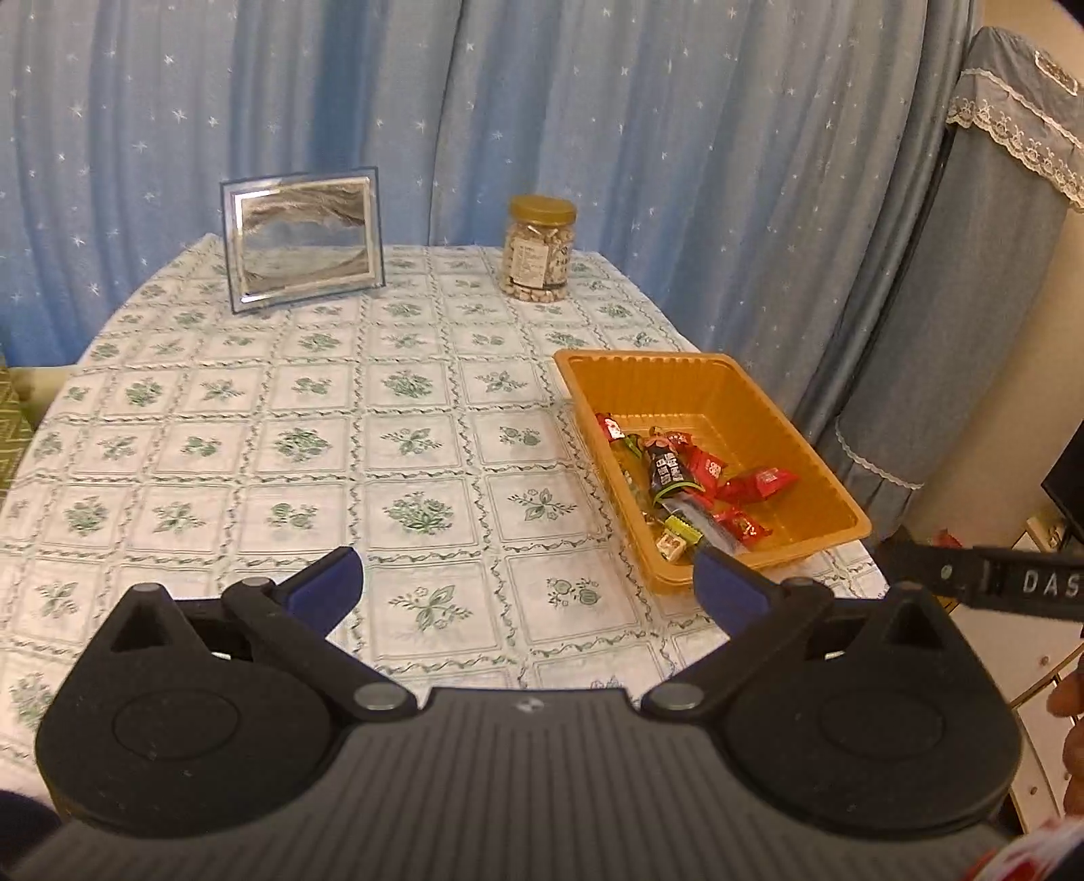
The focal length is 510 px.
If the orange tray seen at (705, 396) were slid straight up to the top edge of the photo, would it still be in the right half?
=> yes
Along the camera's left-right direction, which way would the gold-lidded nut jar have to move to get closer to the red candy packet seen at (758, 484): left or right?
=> right
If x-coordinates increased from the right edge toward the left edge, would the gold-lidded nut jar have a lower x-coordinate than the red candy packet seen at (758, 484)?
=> no
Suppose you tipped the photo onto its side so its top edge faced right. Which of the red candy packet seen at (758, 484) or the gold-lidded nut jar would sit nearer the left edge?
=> the red candy packet
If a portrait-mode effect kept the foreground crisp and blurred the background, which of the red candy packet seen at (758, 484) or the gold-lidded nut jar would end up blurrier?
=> the gold-lidded nut jar
